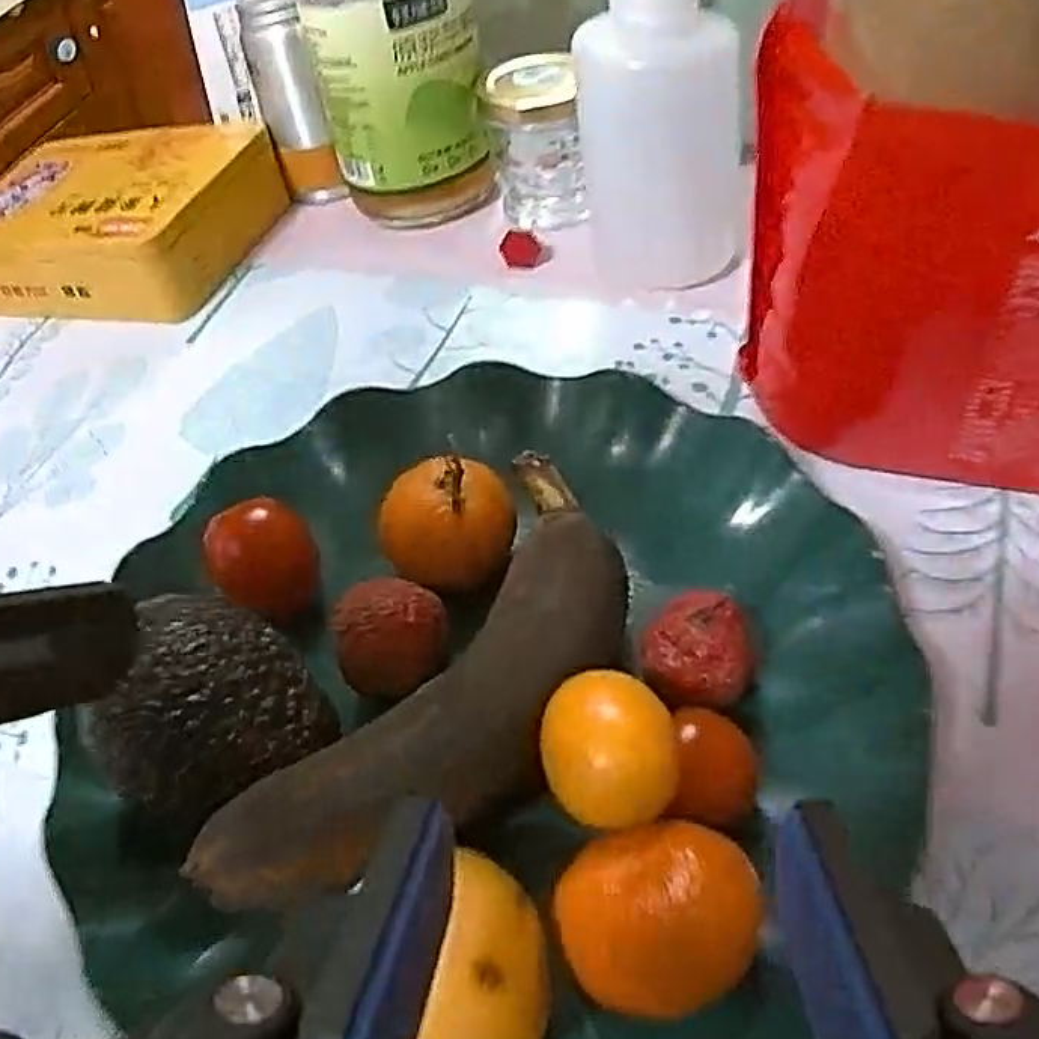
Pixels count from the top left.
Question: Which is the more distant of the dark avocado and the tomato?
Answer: tomato

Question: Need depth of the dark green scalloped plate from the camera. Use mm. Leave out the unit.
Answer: 238

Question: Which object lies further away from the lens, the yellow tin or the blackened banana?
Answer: yellow tin

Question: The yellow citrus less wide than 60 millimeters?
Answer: Yep

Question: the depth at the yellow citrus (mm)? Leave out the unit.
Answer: 191

